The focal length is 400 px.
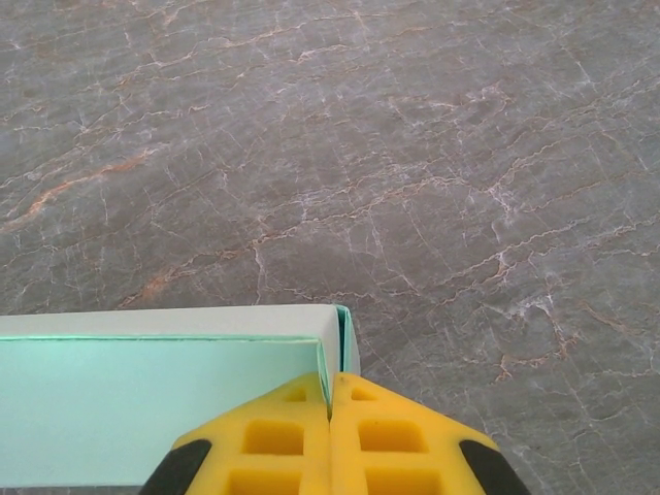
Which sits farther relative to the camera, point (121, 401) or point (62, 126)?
point (62, 126)

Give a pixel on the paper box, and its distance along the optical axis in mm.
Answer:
(155,402), 101 mm

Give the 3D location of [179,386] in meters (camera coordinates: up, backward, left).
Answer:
(-0.035, -0.098, 0.038)

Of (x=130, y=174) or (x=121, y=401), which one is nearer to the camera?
(x=121, y=401)

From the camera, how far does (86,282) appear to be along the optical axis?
237 millimetres

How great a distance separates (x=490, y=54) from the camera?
0.301 meters

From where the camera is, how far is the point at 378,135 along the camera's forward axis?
0.272 metres

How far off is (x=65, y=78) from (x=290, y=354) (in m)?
0.357

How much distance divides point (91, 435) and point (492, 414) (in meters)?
0.162

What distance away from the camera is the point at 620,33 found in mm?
300

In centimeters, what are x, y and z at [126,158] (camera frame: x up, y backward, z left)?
(6.0, -28.1, 14.6)

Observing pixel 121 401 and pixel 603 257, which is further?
pixel 603 257

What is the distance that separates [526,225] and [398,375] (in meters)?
0.114

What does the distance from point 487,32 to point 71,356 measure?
34.2cm

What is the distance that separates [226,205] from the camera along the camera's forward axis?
0.835ft

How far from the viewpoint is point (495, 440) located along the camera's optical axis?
0.594ft

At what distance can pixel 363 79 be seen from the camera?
298 mm

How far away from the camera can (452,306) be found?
8.34 inches
